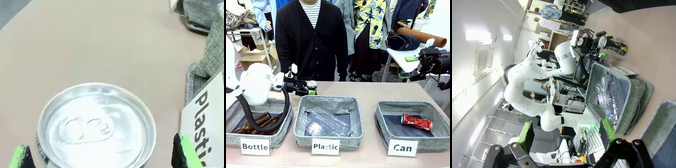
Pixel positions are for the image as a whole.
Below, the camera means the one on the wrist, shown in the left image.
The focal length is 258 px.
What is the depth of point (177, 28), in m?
0.441
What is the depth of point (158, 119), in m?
0.282
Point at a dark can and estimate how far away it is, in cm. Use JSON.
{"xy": [96, 133], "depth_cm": 11.1}
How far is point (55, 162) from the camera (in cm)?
9.9
